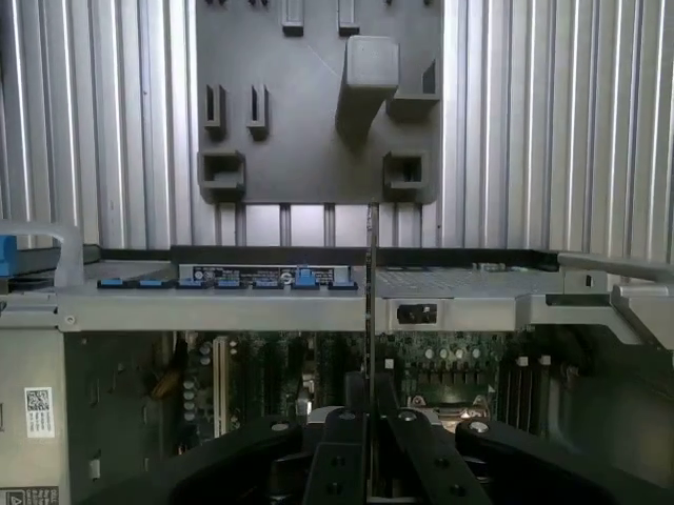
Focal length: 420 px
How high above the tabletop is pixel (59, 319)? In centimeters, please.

17 centimetres.

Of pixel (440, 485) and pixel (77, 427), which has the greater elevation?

Pixel (440, 485).

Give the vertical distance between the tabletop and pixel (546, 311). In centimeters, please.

15 centimetres.

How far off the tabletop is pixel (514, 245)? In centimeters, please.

0 centimetres.

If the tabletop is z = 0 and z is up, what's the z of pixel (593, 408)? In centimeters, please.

7 centimetres.

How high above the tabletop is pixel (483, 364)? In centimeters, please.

2 centimetres.

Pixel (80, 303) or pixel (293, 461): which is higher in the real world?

Pixel (293, 461).

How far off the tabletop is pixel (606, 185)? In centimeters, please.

0 centimetres.

